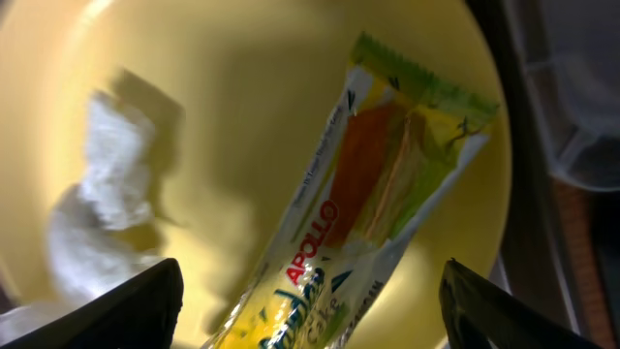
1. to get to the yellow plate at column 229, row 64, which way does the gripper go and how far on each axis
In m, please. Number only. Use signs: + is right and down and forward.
-0.032, -0.058, +0.063
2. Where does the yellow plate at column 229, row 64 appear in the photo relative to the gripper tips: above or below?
above
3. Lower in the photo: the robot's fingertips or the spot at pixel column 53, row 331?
the spot at pixel column 53, row 331
